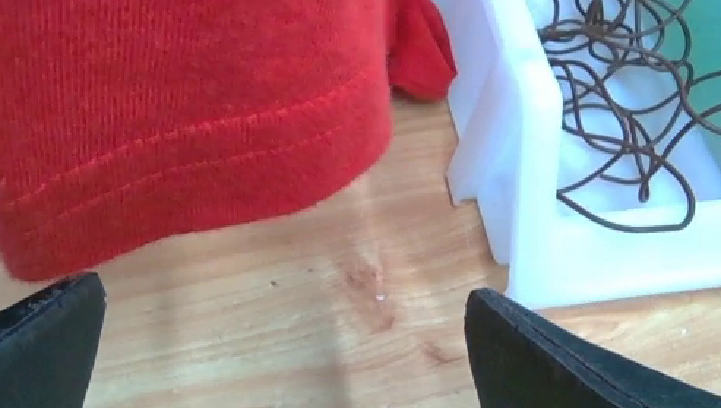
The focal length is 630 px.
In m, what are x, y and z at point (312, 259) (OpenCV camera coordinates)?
(-0.018, 0.020, 0.231)

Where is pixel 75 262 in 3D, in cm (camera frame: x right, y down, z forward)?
(-3.7, 0.8, 7.8)

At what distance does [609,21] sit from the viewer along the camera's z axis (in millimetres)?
286

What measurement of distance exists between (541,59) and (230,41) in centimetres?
13.2

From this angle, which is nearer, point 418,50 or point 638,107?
point 418,50

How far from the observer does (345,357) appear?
0.703 feet

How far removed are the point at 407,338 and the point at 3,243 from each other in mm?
165

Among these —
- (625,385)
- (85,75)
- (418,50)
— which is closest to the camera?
(85,75)

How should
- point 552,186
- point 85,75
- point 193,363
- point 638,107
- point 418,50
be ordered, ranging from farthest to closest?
1. point 638,107
2. point 418,50
3. point 193,363
4. point 552,186
5. point 85,75

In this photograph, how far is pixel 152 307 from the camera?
0.21m

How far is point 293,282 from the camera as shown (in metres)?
0.23

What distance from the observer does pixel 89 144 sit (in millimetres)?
67

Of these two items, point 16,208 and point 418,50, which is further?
point 418,50

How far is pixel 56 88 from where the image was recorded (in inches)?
2.39

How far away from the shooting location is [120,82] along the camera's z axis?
2.55 inches

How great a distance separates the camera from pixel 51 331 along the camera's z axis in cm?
11.3

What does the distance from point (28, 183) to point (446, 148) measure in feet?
0.68

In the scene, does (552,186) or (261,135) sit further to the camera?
(552,186)

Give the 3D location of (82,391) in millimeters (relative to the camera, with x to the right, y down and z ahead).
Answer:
(-61, 41, 131)

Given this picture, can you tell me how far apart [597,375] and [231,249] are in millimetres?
156

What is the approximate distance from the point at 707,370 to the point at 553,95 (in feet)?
0.39

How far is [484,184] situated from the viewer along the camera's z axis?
225 mm

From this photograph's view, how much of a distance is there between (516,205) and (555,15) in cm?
12.3
